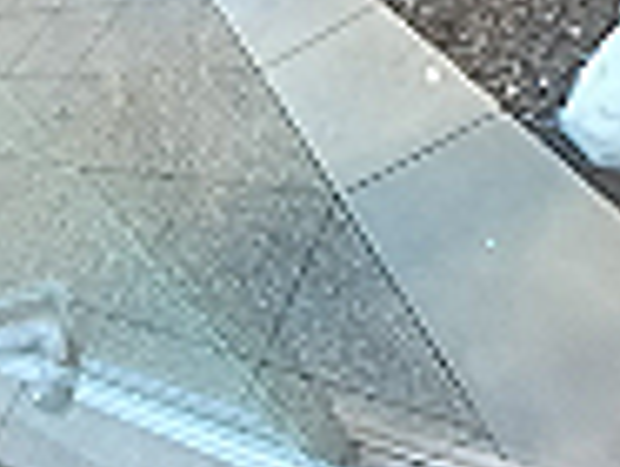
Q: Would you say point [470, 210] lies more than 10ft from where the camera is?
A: no
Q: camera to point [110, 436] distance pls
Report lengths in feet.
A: 3.7ft
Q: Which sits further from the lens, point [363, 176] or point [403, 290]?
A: point [363, 176]
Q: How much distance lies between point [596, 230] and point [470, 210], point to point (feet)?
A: 0.9ft
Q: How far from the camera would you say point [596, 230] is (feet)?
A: 4.6ft
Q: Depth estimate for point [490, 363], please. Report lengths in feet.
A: 3.4ft
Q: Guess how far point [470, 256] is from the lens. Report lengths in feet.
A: 4.6ft
